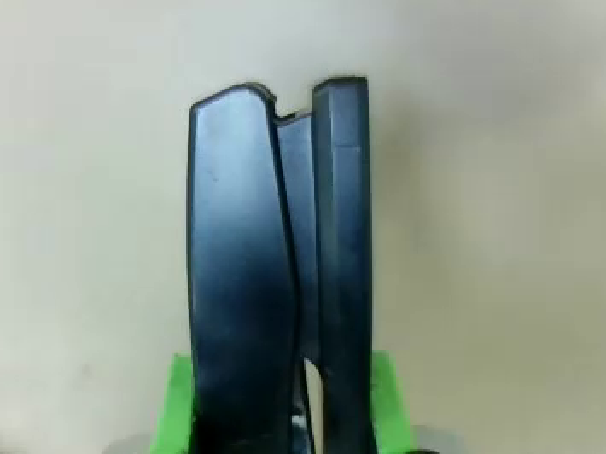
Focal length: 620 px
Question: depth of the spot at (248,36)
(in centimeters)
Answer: 19.7 cm, roughly.

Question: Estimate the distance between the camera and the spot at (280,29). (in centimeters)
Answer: 19.5 cm, roughly.

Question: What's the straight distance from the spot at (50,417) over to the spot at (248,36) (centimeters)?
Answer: That's roughly 18.2 cm.

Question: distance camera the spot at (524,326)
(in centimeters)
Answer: The depth is 21.1 cm.

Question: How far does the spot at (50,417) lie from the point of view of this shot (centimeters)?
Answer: The depth is 25.1 cm.

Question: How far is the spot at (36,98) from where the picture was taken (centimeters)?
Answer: I'd say 21.2 cm.

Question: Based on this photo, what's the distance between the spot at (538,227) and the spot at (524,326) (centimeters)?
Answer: They're about 3.6 cm apart.

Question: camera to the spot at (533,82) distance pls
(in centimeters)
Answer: I'd say 18.9 cm.

